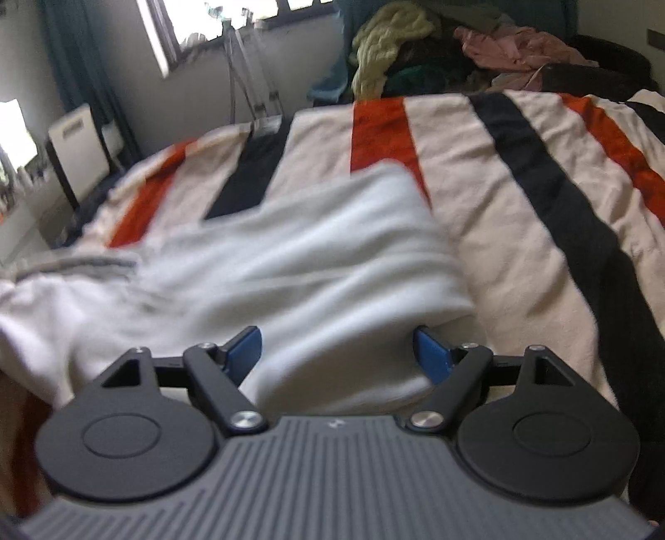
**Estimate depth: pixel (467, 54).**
It's about 0.899 m away.

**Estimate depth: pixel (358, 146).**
It's about 0.436 m away.

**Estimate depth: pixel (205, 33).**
It's about 1.295 m away.

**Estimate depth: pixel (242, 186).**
It's about 0.437 m away.

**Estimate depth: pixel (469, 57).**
It's about 0.904 m away.

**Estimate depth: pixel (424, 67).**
It's about 0.952 m away.

